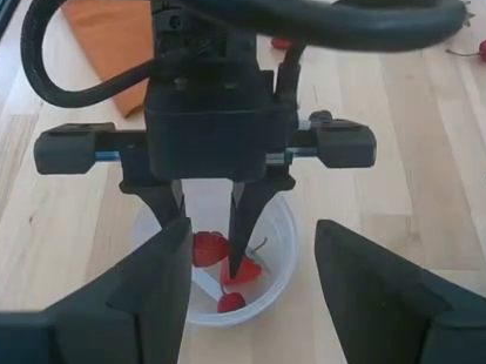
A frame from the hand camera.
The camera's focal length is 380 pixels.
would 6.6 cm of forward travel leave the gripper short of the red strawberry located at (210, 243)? Yes
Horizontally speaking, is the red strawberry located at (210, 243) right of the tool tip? No
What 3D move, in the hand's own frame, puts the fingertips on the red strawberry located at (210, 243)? Left: 1.5 cm, down: 6.7 cm and forward: 12.1 cm
